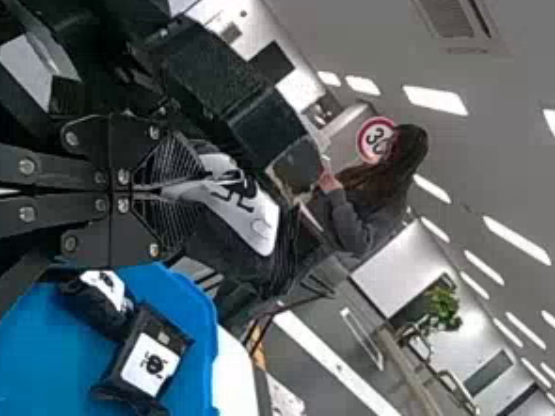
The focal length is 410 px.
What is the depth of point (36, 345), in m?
0.389
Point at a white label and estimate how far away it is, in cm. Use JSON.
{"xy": [151, 364], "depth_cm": 45.0}
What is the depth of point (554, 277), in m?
4.920
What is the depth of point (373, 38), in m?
4.633
